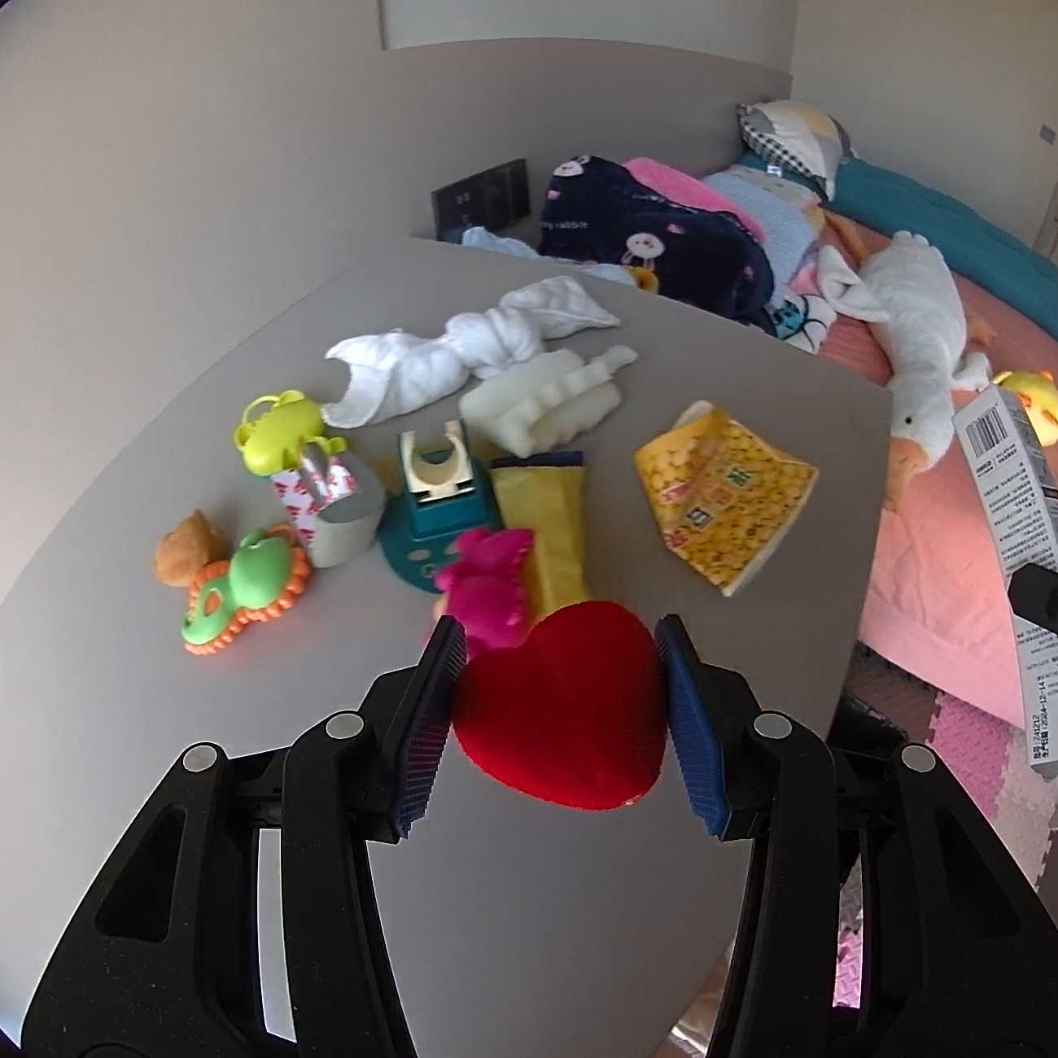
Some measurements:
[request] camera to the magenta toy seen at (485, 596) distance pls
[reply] Estimated at 18.7 centimeters.
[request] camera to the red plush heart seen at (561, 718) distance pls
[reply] Estimated at 9.3 centimeters.
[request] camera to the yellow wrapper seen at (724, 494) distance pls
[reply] Estimated at 24.5 centimeters.
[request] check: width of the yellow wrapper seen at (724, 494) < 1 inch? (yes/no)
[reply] no
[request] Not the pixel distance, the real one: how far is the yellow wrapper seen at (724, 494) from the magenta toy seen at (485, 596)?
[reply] Somewhere around 13.2 centimeters.
